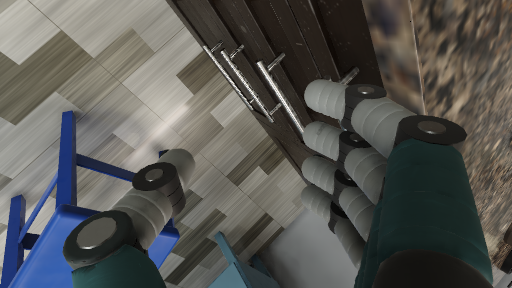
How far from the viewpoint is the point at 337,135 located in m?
0.122

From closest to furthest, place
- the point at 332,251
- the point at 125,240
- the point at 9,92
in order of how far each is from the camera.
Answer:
the point at 125,240 → the point at 9,92 → the point at 332,251

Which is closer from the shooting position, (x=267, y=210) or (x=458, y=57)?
(x=458, y=57)

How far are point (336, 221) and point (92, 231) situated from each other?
0.115m

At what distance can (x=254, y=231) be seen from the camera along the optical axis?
1477 millimetres

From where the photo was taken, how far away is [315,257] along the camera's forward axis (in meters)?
1.411

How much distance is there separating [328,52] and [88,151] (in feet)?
2.926

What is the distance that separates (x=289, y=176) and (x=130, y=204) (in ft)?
4.473

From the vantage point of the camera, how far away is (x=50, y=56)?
723 millimetres

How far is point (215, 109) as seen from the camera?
1043 mm

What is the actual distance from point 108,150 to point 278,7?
84.1 cm

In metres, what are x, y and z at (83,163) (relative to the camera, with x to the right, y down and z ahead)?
(-0.448, 0.051, 0.655)

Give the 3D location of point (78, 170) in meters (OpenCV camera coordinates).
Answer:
(-0.619, 0.092, 0.880)

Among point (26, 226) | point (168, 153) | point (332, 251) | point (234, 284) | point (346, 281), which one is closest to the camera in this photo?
point (168, 153)

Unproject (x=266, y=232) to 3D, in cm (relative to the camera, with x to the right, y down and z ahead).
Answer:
(6.4, 53.9, 153.6)

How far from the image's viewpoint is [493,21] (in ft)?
0.574

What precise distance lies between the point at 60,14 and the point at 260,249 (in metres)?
1.458

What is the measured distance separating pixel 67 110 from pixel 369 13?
92.3 cm

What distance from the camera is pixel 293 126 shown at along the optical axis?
672 millimetres

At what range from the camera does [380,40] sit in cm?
16.0

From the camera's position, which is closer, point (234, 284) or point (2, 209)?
point (2, 209)

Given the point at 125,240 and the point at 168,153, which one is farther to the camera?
the point at 168,153

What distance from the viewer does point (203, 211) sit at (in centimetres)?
122.8
